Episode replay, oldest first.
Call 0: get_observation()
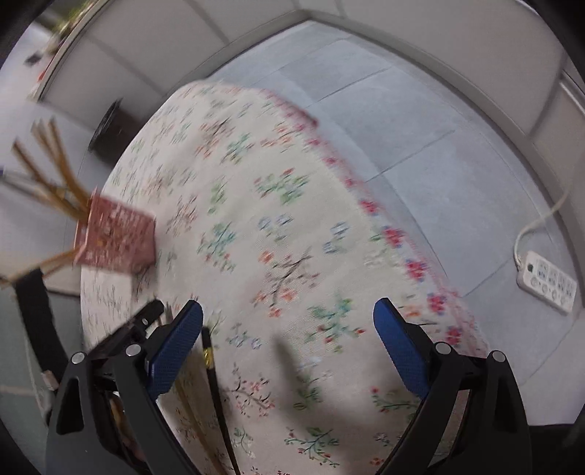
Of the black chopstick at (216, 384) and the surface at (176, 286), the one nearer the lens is the black chopstick at (216, 384).
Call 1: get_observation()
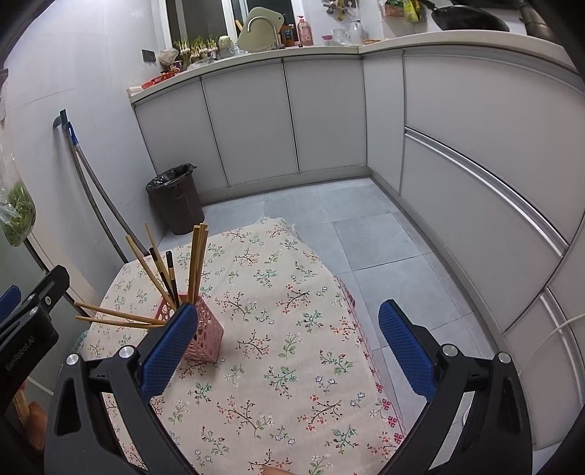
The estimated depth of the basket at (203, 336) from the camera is 12 inches.
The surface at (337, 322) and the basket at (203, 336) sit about 8 inches from each other.
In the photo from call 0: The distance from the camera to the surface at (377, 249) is 6 inches.
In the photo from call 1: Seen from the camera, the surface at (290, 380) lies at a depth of 11 inches.
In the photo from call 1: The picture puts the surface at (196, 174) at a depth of 45 inches.
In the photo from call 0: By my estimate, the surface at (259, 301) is 7 inches from the camera.
